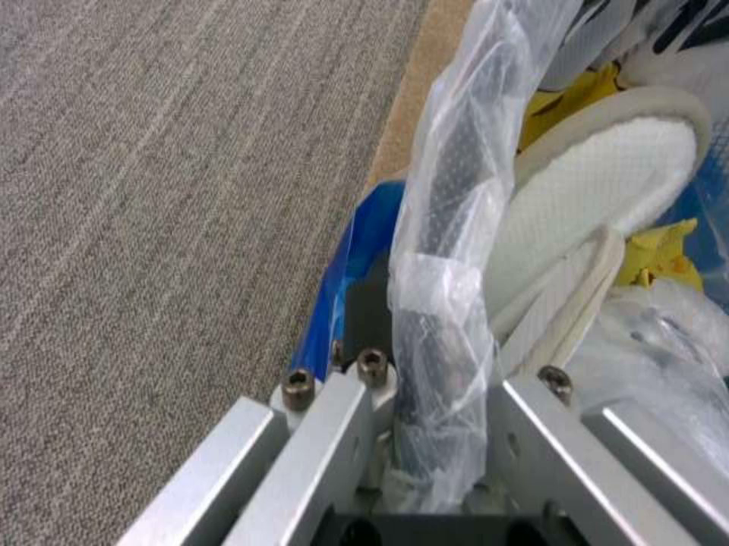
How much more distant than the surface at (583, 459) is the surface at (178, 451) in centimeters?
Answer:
29.9 cm
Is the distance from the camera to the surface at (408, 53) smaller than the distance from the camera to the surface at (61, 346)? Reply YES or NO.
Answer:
NO
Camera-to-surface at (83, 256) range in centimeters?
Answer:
40.2 cm
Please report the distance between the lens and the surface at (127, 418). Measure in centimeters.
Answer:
36.7 cm
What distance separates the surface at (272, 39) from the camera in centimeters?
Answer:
54.8 cm
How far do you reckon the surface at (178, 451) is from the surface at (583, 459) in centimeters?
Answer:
38.9 cm
